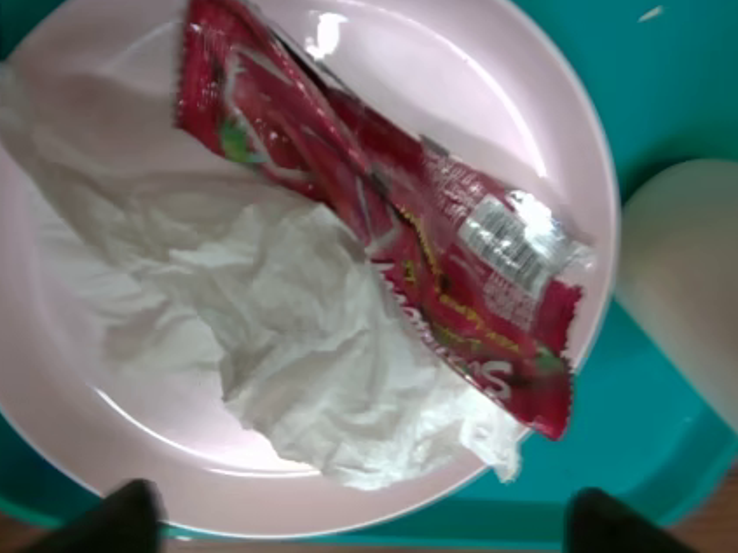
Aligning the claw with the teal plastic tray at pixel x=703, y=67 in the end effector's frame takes 10.2 centimetres right and 6.4 centimetres up.
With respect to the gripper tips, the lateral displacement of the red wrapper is 2.7 centimetres right.
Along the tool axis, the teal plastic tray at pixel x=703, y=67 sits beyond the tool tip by 11.4 centimetres.
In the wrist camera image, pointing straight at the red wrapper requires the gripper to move up.
